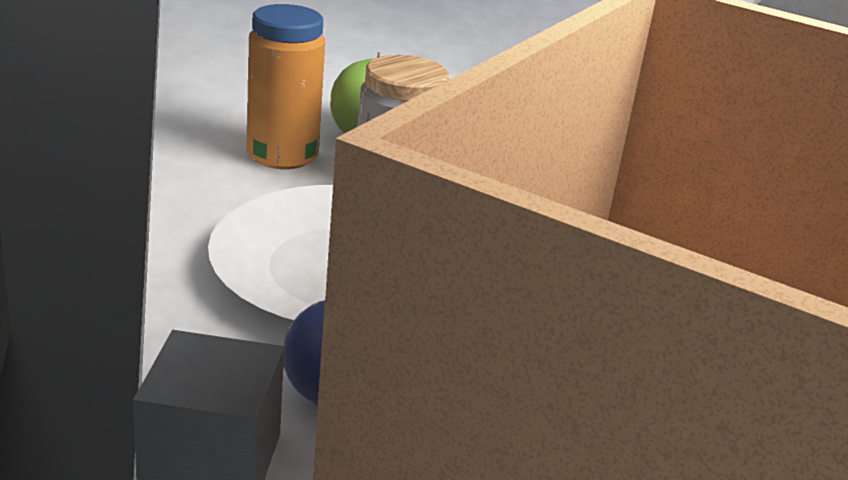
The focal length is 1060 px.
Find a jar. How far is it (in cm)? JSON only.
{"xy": [285, 85], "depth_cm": 87.9}
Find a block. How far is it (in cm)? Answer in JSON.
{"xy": [209, 409], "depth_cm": 54.1}
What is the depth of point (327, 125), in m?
1.014
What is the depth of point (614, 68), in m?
0.724
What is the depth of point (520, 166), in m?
0.636
